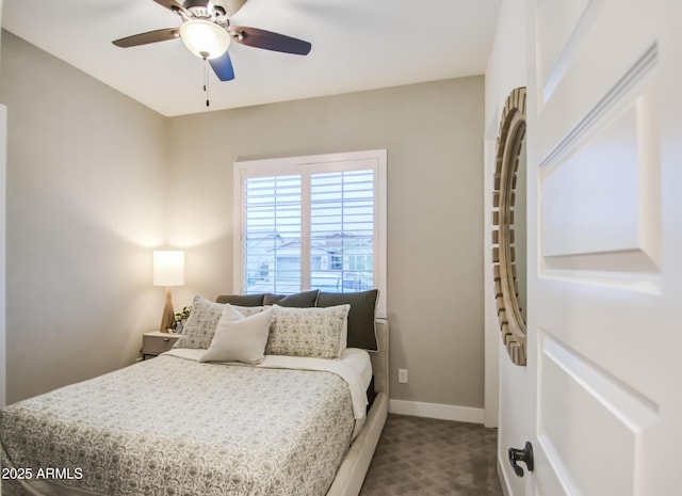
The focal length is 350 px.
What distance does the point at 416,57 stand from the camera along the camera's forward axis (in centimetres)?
266

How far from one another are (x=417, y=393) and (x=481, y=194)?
1781mm

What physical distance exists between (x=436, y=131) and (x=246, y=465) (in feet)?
9.11

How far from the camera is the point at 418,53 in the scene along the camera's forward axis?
2619 mm

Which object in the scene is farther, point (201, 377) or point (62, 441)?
point (201, 377)

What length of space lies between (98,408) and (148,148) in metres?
2.71

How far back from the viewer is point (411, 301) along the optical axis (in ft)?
10.0

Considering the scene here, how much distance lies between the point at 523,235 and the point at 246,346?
5.90 feet

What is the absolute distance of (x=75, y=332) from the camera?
110 inches

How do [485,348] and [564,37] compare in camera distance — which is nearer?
[564,37]

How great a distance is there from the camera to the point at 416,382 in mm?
3027

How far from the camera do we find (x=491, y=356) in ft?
9.04

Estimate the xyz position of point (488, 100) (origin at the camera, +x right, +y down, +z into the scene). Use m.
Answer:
(1.15, -1.14, 2.71)

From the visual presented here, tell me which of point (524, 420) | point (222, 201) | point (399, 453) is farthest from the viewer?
point (222, 201)

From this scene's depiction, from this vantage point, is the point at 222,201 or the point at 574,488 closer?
the point at 574,488

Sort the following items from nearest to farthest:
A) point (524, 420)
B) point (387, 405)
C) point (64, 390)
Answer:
point (524, 420) < point (64, 390) < point (387, 405)

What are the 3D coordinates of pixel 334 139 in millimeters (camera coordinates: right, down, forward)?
(-65, -1021, 3268)

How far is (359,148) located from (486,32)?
4.22 feet

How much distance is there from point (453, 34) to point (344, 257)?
1.89 metres

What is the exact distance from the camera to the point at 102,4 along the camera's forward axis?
6.86 feet

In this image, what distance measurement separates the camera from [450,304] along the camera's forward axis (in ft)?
9.71

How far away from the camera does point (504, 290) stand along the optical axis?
5.52 feet

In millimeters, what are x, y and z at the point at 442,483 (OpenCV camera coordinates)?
(613, 1418, 2096)
